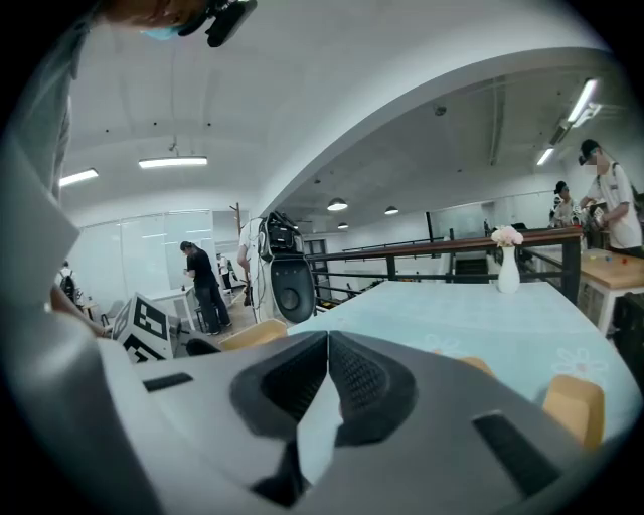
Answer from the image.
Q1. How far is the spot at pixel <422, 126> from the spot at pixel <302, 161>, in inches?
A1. That's roughly 110.6 inches.

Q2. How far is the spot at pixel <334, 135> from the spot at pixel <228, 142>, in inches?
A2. That's roughly 97.3 inches.

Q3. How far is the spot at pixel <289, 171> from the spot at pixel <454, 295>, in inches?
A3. That's roughly 94.5 inches.

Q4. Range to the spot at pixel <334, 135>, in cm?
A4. I'd say 131.0 centimetres.

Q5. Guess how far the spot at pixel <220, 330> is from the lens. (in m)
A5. About 2.069 metres from the camera.

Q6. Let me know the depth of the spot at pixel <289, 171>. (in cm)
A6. Depth: 208.2 centimetres.

